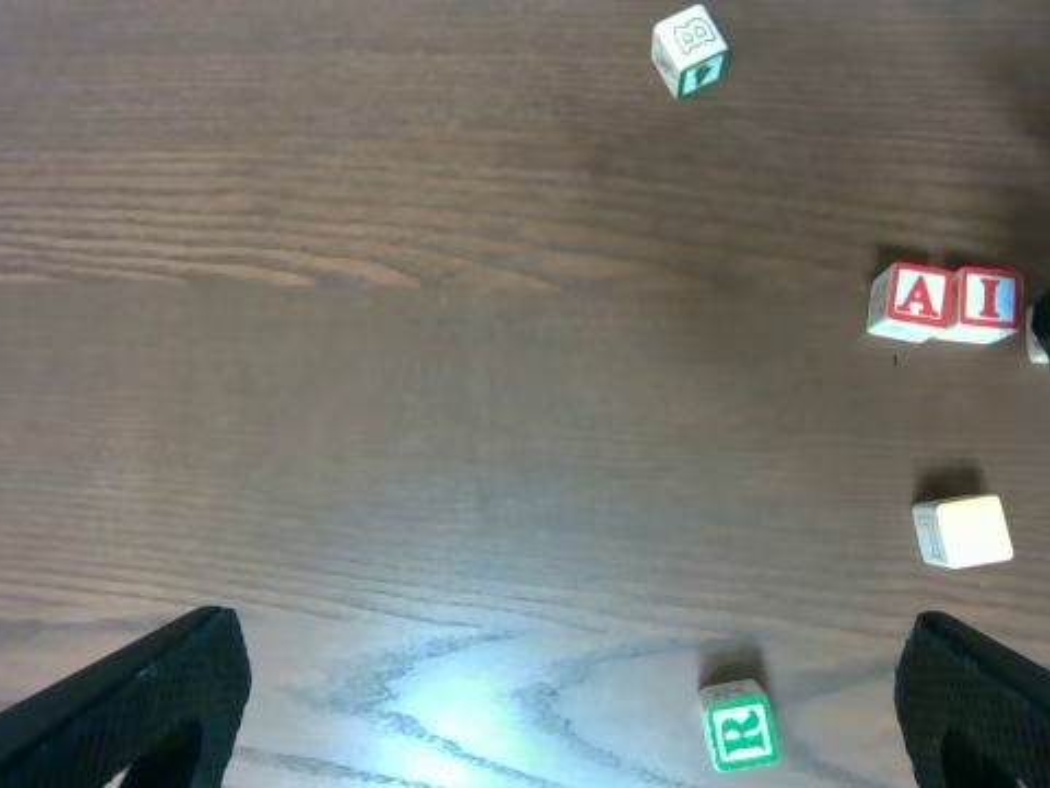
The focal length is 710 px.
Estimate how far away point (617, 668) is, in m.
0.357
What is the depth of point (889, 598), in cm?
35.4
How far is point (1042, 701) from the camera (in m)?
0.069
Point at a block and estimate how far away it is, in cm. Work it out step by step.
Location: (961, 524)
Edge pixels: (957, 497), (967, 566)
Size in pixels = √((967 - 957)² + (566 - 497)²) = 70 px
Actual size ≈ 3.2 cm
Depth = focal length · actual size / size in pixels = 710 · 3.2 / 70 = 32.5 cm
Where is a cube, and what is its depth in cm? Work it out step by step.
Location: (742, 732)
Edge pixels: (707, 731), (772, 720)
Size in pixels = √((772 - 707)² + (731 - 720)²) = 66 px
Actual size ≈ 2.9 cm
Depth = focal length · actual size / size in pixels = 710 · 2.9 / 66 = 31.2 cm
